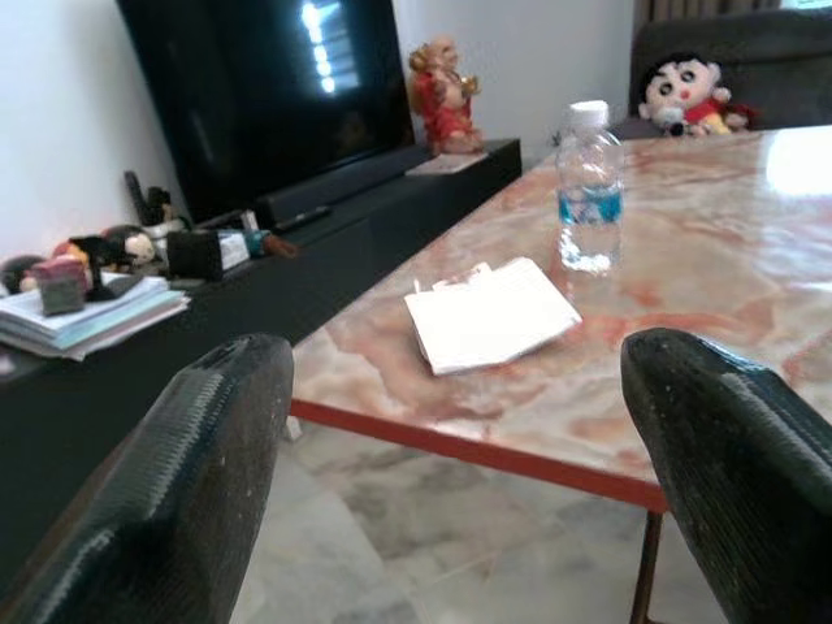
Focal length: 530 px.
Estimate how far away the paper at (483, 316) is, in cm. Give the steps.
Actual size: about 11.1 cm
Edge pixels: (420, 344), (553, 287)
Size in the image = sqrt((553 - 420)^2 + (344 - 287)^2) = 145 px
Distance from the camera = focal length * actual size / size in the image = 530 * 11.1 / 145 = 40.6 cm
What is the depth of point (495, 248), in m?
0.58
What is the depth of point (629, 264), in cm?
48.7
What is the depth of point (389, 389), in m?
0.36
